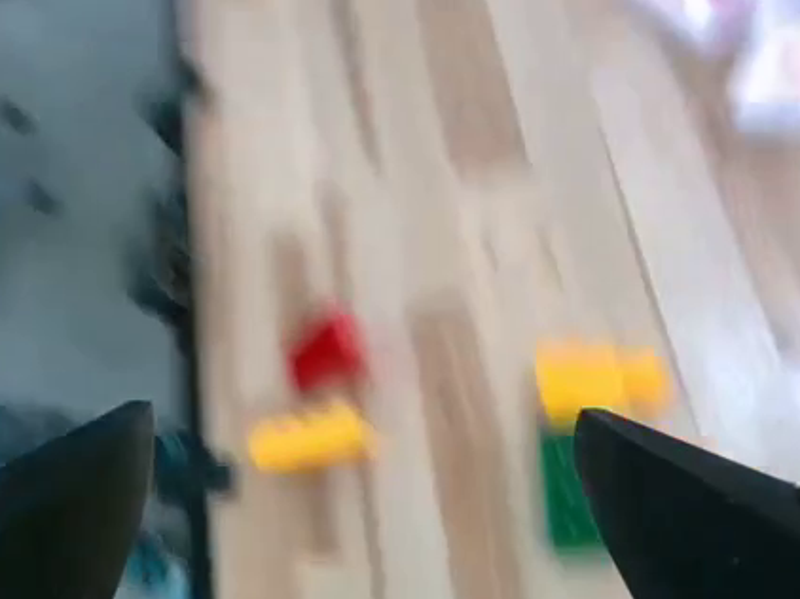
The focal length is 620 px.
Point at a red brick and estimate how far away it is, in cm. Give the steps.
Pixel: (325, 345)
Edge pixels: (288, 362), (359, 340)
Span in pixels = √((359 − 288)² + (362 − 340)²) = 74 px
True span ≈ 4.7 cm
Distance = focal length × true span / span in pixels = 620 × 4.7 / 74 = 39.4 cm
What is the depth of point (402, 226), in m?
0.39
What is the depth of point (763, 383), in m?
0.30
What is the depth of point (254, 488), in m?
0.38
